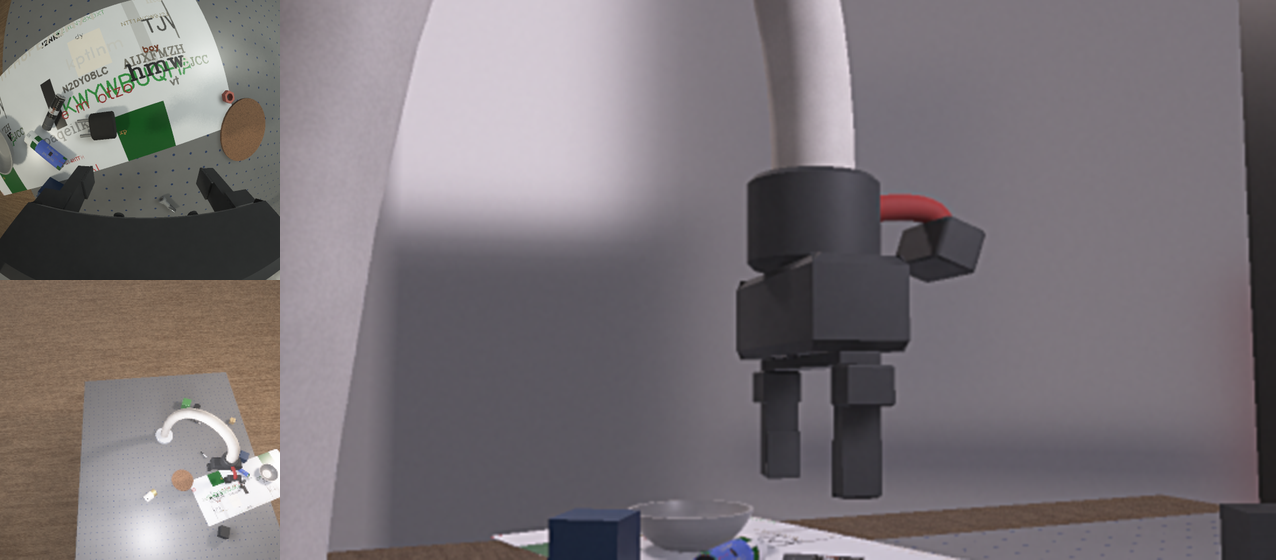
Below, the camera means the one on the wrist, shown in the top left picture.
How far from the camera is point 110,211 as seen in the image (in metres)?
0.224

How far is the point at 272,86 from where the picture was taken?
16.1 cm

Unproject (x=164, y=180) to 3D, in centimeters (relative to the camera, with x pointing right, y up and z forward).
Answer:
(3.6, -6.0, 20.6)

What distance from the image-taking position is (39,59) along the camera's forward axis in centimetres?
13.9

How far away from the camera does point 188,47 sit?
0.479 feet

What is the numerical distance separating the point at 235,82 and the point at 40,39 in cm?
28.2

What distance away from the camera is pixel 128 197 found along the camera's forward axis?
0.702 feet

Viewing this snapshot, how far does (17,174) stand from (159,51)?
0.314 metres

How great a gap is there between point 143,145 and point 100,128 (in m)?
0.061

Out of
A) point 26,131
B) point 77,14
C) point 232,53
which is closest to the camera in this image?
point 77,14

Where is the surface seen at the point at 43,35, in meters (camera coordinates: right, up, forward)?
(-0.132, 0.147, 0.127)

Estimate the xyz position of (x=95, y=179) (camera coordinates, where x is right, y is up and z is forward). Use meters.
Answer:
(-0.066, -0.059, 0.200)

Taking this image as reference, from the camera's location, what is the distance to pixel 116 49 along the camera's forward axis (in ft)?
0.475

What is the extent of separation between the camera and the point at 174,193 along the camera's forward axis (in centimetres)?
21.6

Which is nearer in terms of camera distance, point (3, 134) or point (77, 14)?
point (77, 14)

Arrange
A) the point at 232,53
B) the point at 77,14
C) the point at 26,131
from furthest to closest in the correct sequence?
the point at 26,131, the point at 232,53, the point at 77,14

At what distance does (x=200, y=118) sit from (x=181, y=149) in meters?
0.051

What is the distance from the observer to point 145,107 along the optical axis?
170 mm

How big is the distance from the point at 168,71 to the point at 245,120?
14.1cm

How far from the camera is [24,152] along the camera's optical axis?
0.595ft

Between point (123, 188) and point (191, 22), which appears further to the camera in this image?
point (123, 188)

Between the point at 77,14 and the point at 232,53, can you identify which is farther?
the point at 232,53

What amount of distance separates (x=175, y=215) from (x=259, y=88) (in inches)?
10.60
